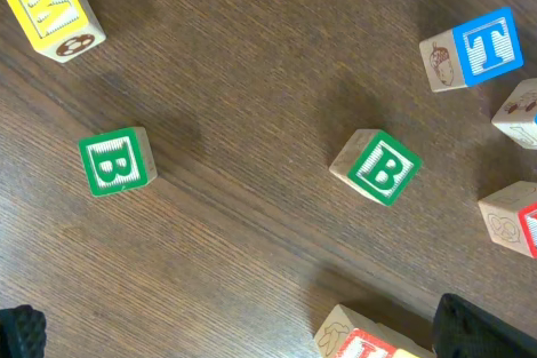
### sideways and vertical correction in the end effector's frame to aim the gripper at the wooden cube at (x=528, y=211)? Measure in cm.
Right: 16.4 centimetres; down: 2.4 centimetres.

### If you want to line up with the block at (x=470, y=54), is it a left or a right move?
Right.

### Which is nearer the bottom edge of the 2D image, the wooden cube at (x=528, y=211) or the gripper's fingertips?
The gripper's fingertips.

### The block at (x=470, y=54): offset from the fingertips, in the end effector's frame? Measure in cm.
Right: 12.3 centimetres; up: 5.4 centimetres; forward: 12.6 centimetres.

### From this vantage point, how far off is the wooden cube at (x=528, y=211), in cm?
19.9 centimetres.

